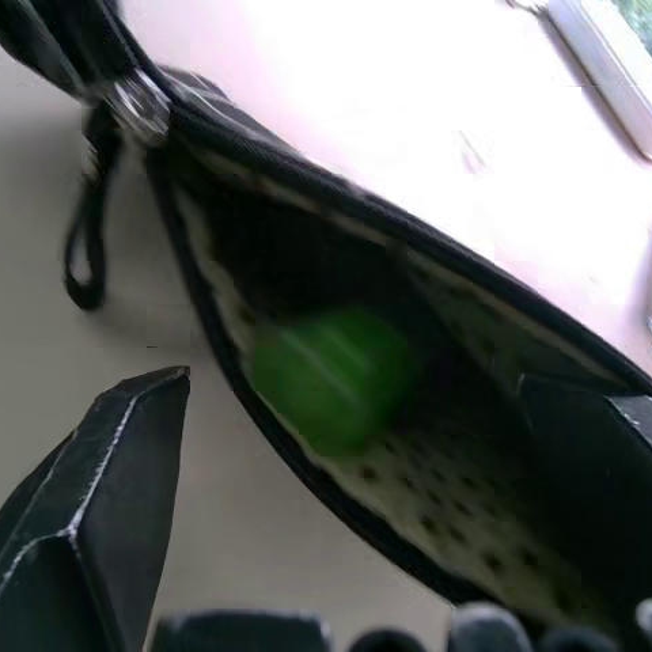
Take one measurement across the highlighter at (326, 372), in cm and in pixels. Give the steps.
Real span ≈ 3.2 cm
Endpoints: (284, 417), (378, 317)
Span in the image = √((378 - 284)² + (417 - 317)²) = 137 px
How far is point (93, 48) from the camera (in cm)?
11.1
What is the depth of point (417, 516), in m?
0.10
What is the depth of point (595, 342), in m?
0.09
